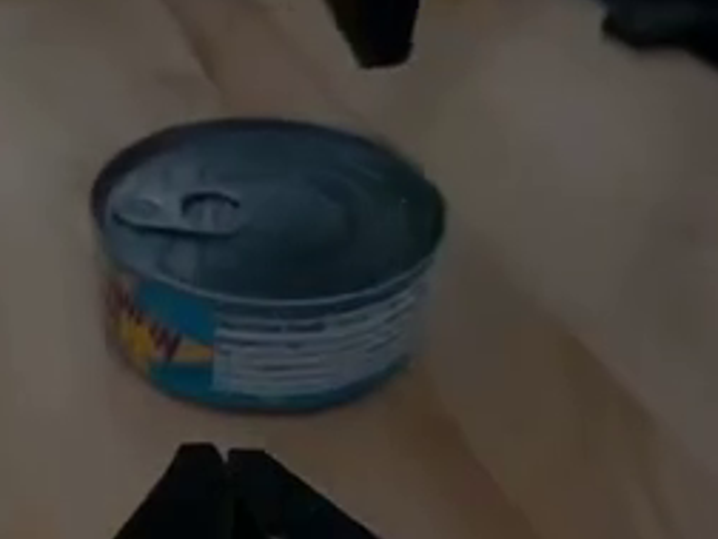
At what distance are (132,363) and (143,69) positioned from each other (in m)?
0.176

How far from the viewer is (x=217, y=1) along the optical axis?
42.6 cm

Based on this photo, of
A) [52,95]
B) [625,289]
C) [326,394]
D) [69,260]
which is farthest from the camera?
[52,95]

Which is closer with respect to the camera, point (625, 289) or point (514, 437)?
point (514, 437)

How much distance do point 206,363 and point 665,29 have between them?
291 mm

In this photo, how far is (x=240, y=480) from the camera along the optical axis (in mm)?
94

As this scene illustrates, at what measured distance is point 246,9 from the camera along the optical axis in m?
0.419

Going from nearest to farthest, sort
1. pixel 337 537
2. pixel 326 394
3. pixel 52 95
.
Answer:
pixel 337 537 → pixel 326 394 → pixel 52 95

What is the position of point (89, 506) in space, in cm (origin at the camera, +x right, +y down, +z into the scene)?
(-5.5, 4.9, 18.3)

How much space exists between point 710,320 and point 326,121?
14.3 centimetres

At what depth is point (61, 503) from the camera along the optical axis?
18.2cm

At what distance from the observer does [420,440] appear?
0.213 m

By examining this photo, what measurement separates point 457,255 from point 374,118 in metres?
0.087

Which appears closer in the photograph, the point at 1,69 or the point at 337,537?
the point at 337,537

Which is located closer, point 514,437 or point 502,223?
point 514,437

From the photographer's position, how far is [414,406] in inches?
8.75

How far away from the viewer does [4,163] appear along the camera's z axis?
0.291 metres

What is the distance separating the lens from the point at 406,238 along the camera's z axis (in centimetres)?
22.0

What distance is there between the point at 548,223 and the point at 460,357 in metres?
0.075

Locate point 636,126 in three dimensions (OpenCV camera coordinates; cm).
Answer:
(9.5, -4.9, 35.7)

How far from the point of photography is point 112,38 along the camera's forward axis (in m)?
0.383

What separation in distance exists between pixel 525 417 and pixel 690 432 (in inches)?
1.45

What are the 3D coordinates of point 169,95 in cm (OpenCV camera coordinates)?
(-7.1, -6.5, 34.2)
